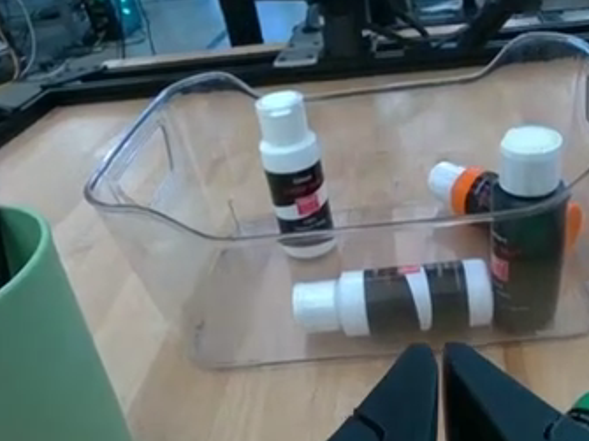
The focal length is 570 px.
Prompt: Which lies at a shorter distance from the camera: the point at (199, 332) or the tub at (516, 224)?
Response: the tub at (516, 224)

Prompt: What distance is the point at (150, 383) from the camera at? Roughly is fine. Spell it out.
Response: thirty centimetres

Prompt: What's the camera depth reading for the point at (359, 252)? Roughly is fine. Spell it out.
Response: twenty-four centimetres

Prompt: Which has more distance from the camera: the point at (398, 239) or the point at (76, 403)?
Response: the point at (398, 239)

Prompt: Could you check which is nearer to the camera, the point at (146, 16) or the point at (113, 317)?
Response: the point at (113, 317)

